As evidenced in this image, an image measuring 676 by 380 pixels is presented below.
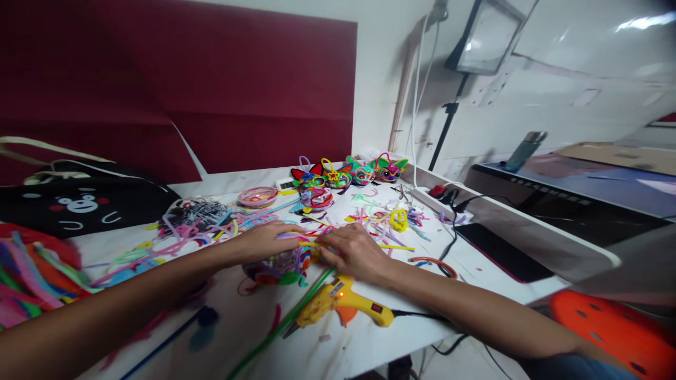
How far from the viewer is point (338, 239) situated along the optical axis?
0.776ft

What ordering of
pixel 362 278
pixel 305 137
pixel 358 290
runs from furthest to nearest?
pixel 305 137 → pixel 358 290 → pixel 362 278

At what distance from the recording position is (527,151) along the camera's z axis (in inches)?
28.88

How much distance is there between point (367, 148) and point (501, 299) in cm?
63.2

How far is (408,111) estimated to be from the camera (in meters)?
0.600

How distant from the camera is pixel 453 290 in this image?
0.684 feet

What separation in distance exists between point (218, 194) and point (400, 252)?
0.614m

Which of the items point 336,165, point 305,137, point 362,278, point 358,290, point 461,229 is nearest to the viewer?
point 362,278

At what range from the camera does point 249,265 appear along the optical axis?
239 millimetres

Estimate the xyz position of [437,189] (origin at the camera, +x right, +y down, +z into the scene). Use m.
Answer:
(0.266, -0.010, 0.467)

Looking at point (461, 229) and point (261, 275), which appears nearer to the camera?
point (261, 275)

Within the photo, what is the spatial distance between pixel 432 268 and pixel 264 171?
577mm

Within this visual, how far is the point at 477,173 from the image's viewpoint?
94.1 cm

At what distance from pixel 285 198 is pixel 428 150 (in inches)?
27.27

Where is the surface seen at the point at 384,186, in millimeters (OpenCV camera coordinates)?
(148, -28, 603)

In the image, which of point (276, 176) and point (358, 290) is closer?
point (358, 290)

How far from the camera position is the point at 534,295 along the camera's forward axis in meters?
0.265

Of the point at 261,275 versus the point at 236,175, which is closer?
the point at 261,275

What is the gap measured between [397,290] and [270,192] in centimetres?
48.2

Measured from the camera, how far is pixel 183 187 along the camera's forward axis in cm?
52.8

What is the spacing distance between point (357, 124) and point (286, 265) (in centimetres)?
60.9

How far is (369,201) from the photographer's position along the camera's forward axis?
1.686 feet

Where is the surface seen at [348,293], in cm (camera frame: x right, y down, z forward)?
(0.7, 20.9, 25.7)
